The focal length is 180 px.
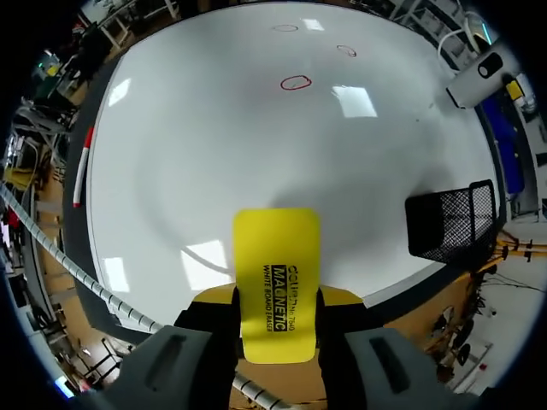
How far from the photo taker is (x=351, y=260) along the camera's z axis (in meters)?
0.170

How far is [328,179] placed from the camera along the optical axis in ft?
0.567

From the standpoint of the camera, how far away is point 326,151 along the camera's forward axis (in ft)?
0.571

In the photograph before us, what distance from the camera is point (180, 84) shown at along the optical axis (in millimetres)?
175

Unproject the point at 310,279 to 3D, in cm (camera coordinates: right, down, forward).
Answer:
(1.8, 3.8, 9.2)

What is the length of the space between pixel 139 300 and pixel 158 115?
24.0cm

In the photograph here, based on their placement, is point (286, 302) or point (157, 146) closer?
point (286, 302)

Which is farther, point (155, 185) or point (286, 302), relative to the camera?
point (155, 185)

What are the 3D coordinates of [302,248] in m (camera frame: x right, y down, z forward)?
(0.013, 0.021, 0.094)

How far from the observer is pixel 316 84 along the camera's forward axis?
0.586 feet

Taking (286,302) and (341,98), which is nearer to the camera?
(286,302)

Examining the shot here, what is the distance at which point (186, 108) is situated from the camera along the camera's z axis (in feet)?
0.567

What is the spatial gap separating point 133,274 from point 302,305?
0.210 meters

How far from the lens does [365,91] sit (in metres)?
0.180

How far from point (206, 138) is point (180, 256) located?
0.128 metres

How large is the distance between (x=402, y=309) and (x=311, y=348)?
0.174m

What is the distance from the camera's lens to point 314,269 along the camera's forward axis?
9.2 cm

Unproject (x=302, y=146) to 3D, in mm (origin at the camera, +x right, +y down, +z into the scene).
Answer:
(25, -63, 174)

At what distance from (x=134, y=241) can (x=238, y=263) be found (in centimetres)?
16.7

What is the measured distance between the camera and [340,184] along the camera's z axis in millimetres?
173

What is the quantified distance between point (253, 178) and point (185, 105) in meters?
0.132
